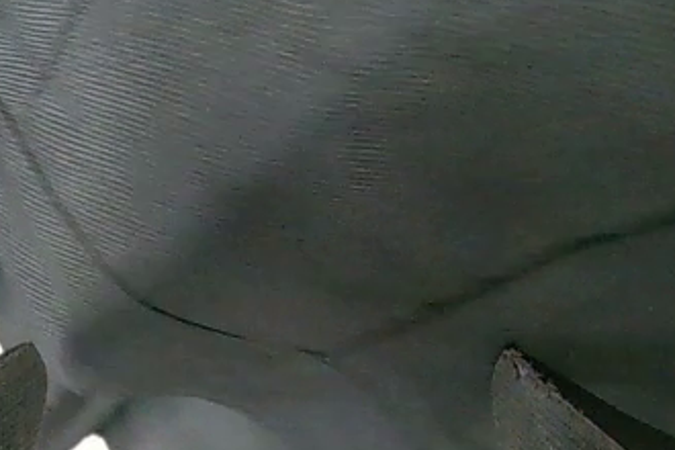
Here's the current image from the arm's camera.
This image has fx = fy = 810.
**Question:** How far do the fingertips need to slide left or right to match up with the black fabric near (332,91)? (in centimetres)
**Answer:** right by 1.1 cm

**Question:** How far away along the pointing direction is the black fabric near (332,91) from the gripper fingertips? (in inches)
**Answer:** 0.9 in

